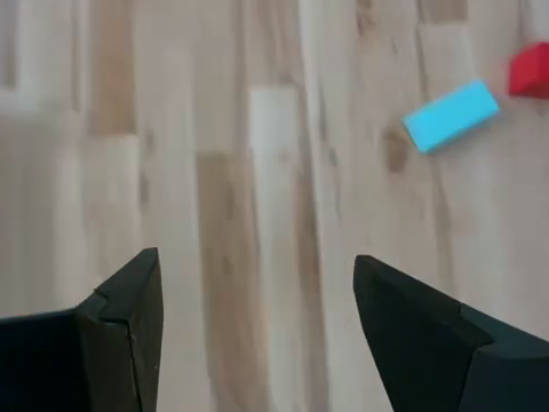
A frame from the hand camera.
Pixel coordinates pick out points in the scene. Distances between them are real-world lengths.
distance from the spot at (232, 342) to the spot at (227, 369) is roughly 1.9 cm
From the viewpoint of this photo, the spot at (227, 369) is 26.1 cm away.
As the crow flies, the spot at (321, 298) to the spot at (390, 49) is 19.6 cm.
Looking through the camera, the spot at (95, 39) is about 28.1 cm away.
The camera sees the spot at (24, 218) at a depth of 26.5 cm.
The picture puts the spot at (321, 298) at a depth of 26.9 cm.
